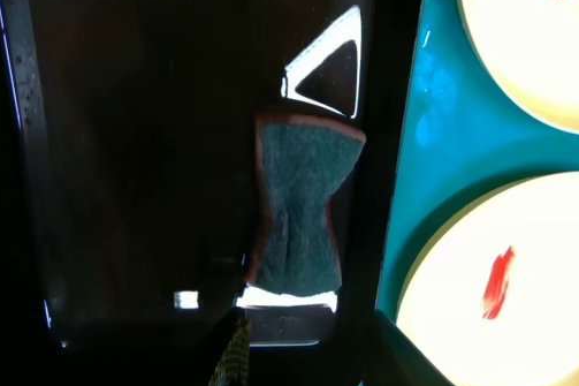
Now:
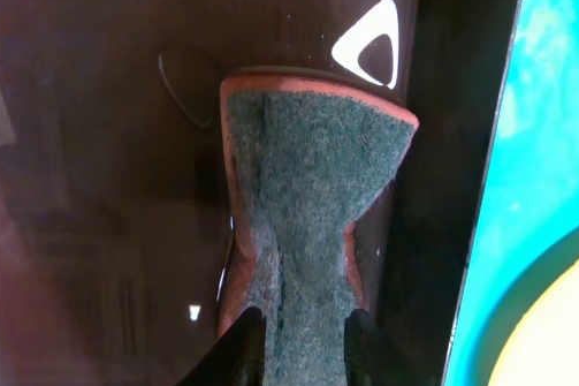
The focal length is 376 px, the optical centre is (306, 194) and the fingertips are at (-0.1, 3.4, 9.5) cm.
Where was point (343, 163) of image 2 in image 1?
[324, 162]
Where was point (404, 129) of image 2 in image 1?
[357, 144]
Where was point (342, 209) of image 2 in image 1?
[324, 187]
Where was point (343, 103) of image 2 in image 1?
[324, 130]
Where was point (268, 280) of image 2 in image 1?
[281, 229]
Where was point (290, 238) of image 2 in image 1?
[294, 204]
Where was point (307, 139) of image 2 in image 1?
[305, 150]
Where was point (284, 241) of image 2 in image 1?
[291, 206]
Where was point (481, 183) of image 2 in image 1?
[397, 163]
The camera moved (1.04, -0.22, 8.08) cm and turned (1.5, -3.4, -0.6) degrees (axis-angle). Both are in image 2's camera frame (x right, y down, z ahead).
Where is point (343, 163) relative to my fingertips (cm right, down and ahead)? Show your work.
Match in image 1: (324, 162)
Lens distortion: small
Without the rotation = (324, 162) rotated by (-1.5, 3.4, 0.6) degrees = (347, 172)
Disparity in y = 172 - 163 = 9 px, too small to triangulate
Depth ~ 9.6 cm
Right of the camera = (x - centre x) * depth / focal length = (343 - 306) * 9.6 / 376 = 0.9 cm
Down from the camera = (y - centre y) * depth / focal length = (163 - 194) * 9.6 / 376 = -0.8 cm
Offset = (right, down, depth) - fingertips = (0.9, -0.8, 9.6) - (-0.1, 3.4, 9.5) = (1.0, -4.2, 0.1) cm
Would closing now pinch that exact spot? no
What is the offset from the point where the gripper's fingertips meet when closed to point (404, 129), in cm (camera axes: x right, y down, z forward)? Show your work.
Match in image 1: (357, 144)
Lens distortion: small
Without the rotation = (357, 144) rotated by (-1.5, 3.4, 0.6) degrees = (380, 154)
Disparity in y = 154 - 129 = 25 px
Pixels from centre = 154 - 194 = -40 px
Depth = (focal length * move down - pixels from centre * move ahead) / disparity = (376 * (-0.22) - (-40) * 8.08) / 25 = (-82.72 - (-323.2)) / 25 = 240.48 / 25 = 9.6 cm
Right of the camera = (x - centre x) * depth / focal length = (404 - 306) * 9.6 / 376 = 2.5 cm
Down from the camera = (y - centre y) * depth / focal length = (129 - 194) * 9.6 / 376 = -1.7 cm
Offset = (right, down, depth) - fingertips = (2.5, -1.7, 9.6) - (-0.1, 3.4, 9.5) = (2.6, -5.1, 0.1) cm
Would closing now pinch that exact spot? no
